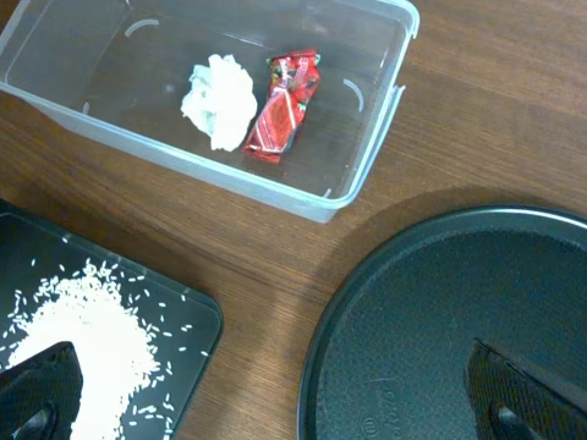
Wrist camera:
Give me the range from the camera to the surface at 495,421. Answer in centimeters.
8.5 cm

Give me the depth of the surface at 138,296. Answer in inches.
13.9 in

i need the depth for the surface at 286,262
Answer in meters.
0.368 m

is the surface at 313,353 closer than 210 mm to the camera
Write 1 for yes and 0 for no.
0

